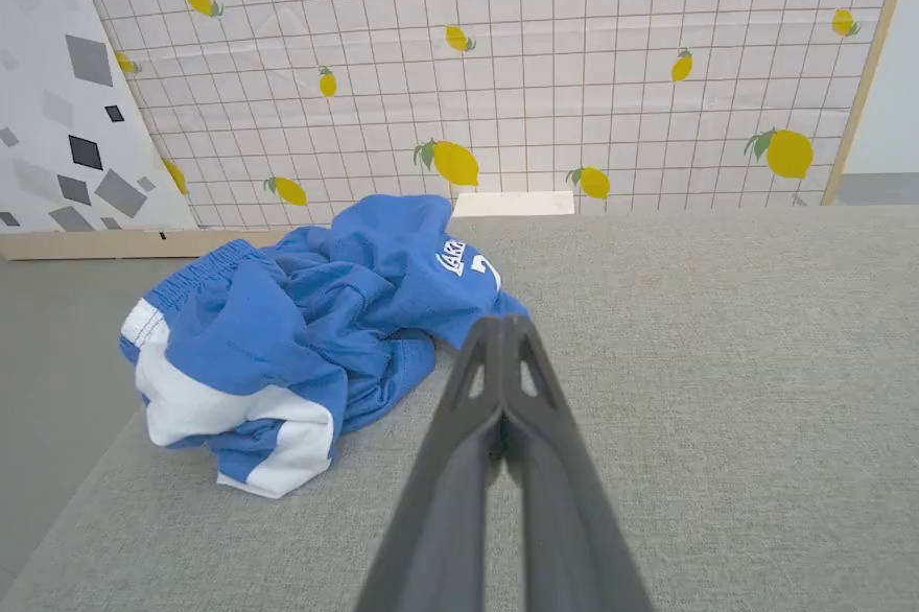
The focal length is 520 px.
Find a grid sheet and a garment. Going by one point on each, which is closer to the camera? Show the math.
Grid sheet: pixel (565, 93), depth ≈ 84.9 cm
Garment: pixel (278, 344), depth ≈ 23.8 cm
Comparison: 23.8 < 84.9
Answer: garment
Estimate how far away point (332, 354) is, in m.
0.265
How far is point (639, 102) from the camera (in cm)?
84.6
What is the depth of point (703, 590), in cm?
19.8
